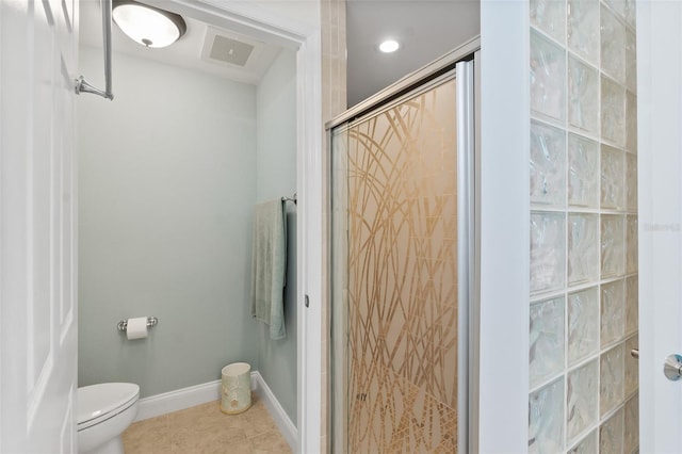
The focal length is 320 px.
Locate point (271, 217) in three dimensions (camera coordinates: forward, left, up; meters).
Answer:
(1.94, 0.43, 0.06)

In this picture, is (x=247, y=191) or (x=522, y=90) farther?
(x=247, y=191)

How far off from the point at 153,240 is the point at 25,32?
199 centimetres

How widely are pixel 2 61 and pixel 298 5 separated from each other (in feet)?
4.43

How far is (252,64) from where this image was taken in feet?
7.07

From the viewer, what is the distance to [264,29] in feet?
4.38

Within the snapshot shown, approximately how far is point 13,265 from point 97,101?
215 centimetres

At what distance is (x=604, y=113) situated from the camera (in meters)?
0.81

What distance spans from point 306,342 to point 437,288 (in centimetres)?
77

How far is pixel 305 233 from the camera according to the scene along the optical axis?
4.72 feet

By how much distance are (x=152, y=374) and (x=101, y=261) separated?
809 mm

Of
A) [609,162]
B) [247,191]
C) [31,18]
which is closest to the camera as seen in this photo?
[31,18]

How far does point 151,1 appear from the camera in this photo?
3.70ft

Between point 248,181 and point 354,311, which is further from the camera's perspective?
point 248,181

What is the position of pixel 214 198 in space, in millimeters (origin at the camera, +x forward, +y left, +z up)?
(2309, 915, 205)

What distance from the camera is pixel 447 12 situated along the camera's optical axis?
1.66 meters

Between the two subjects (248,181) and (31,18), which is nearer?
(31,18)

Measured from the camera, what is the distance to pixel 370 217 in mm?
1212

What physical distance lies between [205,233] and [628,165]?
2.27 meters

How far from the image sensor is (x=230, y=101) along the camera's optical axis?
2.35 m

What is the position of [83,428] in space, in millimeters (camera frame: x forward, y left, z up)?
(1403, 1133, -889)

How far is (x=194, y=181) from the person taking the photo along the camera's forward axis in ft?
7.39

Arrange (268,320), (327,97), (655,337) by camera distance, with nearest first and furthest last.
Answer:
1. (655,337)
2. (327,97)
3. (268,320)
